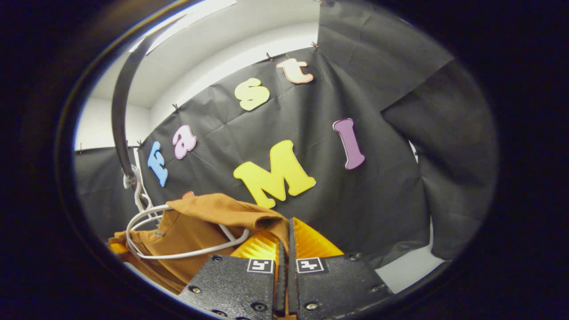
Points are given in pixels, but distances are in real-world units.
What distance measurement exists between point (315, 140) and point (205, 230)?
693mm

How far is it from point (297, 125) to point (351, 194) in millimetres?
531

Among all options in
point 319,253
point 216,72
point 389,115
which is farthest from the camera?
point 216,72

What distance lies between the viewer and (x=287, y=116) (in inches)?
30.16

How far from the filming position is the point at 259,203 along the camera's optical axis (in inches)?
27.69

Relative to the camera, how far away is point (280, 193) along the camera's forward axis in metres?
0.71

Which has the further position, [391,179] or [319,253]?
[391,179]

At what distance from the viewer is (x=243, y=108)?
790 mm

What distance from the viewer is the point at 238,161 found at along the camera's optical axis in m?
0.74

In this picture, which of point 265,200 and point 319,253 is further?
point 265,200

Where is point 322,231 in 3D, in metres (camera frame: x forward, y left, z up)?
(0.713, -0.212, -0.442)

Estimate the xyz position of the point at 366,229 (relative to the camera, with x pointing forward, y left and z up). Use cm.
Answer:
(70.0, -51.0, -47.3)

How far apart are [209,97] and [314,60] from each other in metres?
0.87

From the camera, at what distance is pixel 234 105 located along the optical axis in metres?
0.80

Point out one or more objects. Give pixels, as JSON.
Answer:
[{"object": "hanger", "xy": [178, 254]}]

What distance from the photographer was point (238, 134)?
30.17 inches

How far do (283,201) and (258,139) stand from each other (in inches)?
15.52

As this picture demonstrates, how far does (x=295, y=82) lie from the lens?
2.581 feet
